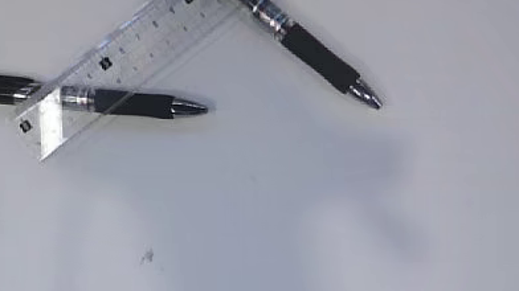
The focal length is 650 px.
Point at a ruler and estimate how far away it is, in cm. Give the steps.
Location: (188, 9)
Edges: (139, 11), (177, 58)
Size in the image = sqrt((177 - 139)**2 + (58 - 11)**2) = 60 px
True size ~ 2.8 cm
Distance = focal length * true size / size in the image = 650 * 2.8 / 60 = 30.3 cm
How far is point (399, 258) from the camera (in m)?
0.29
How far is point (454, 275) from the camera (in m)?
0.29
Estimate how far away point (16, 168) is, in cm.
33.0
